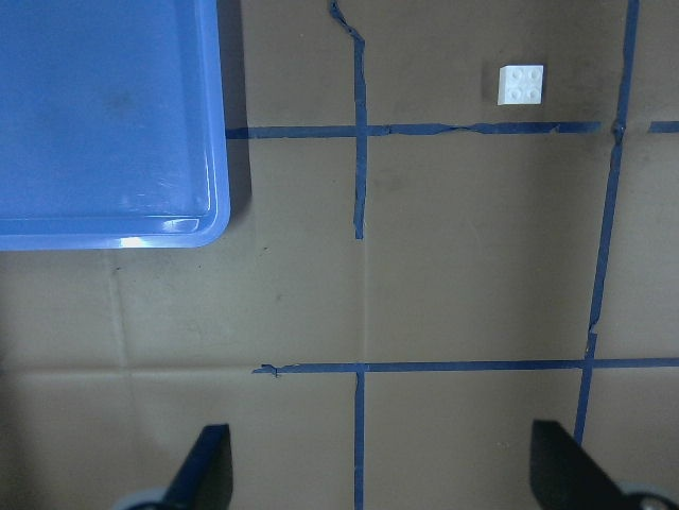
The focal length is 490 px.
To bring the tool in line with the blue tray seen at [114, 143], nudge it left.
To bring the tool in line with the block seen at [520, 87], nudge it right.
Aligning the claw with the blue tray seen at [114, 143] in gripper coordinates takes 224mm left and 133mm up.
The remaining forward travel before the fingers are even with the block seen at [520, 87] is 280mm.
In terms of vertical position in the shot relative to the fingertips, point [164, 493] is further down.
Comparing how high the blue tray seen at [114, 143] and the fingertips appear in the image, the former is higher.
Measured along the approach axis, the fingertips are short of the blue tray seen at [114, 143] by 307mm.
